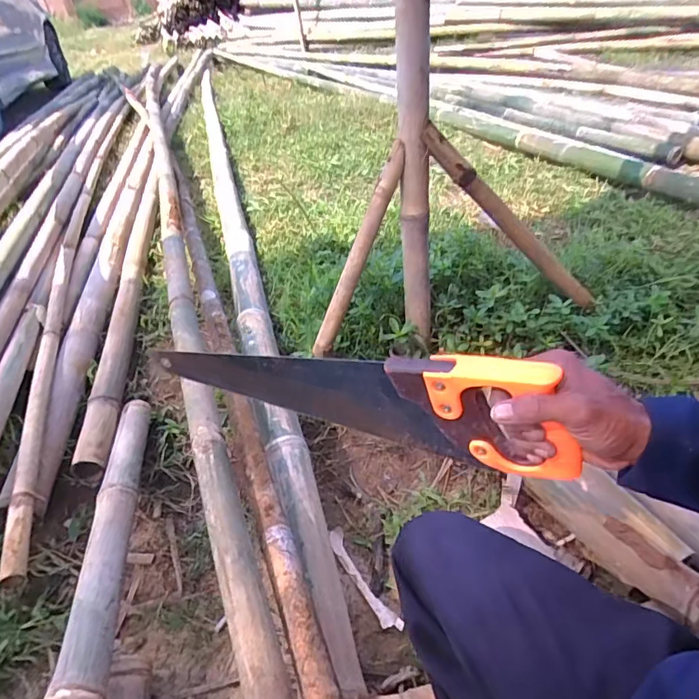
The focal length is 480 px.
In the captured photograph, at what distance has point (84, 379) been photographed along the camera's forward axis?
1.111 metres

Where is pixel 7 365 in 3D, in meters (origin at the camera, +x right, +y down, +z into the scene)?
(-0.743, 0.035, 1.045)

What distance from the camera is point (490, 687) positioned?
44.6 centimetres

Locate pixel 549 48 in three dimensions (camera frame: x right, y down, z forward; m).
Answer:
(0.977, -1.472, 2.349)

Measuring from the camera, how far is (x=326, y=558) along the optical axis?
2.279 feet

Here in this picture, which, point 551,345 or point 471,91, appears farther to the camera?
point 471,91

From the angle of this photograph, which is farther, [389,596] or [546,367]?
[389,596]

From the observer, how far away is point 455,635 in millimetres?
475

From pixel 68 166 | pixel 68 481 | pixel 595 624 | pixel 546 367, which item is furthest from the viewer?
pixel 68 166

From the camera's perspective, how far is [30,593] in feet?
2.611

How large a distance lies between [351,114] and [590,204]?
4.660 feet

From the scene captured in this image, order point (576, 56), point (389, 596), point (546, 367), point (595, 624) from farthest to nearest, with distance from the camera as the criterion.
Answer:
point (576, 56), point (389, 596), point (595, 624), point (546, 367)

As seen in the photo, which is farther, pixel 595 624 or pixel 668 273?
pixel 668 273

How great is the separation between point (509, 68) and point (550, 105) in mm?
672

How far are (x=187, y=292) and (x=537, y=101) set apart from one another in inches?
67.66

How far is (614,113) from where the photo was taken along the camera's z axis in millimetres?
1749

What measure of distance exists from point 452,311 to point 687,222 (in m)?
0.753

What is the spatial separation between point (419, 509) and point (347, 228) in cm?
92.1

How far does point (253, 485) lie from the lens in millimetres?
717

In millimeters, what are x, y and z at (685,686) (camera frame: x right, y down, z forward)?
(249, 249, 356)

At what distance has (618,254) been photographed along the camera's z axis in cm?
118.6

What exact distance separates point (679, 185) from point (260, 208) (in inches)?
50.44

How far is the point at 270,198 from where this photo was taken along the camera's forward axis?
1753 mm
